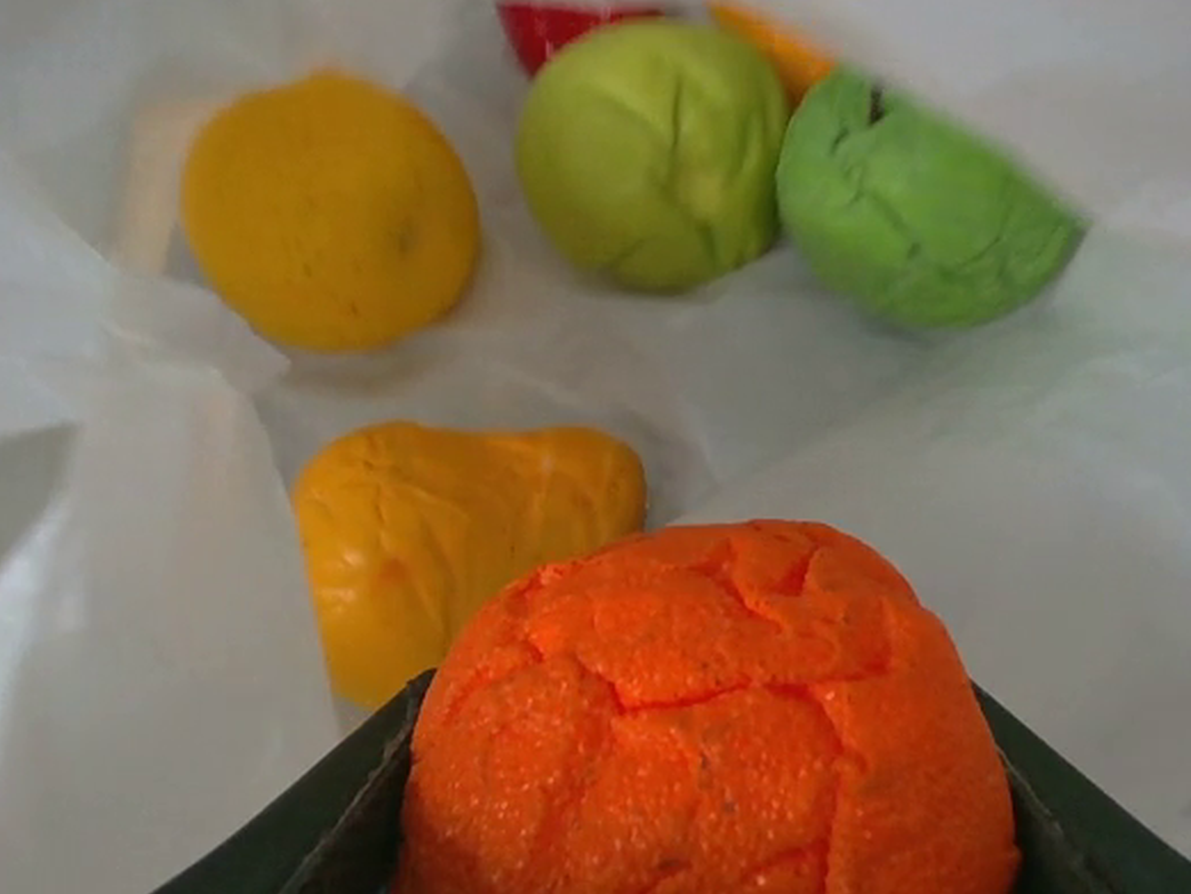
Q: Would pushing the red fruit near (540, 26) toward the orange fruit near (328, 197) send it rightward in this image?
A: no
Q: Sliding the camera sideways to centre the orange fruit near (328, 197), which way should it move, right or left?
A: left
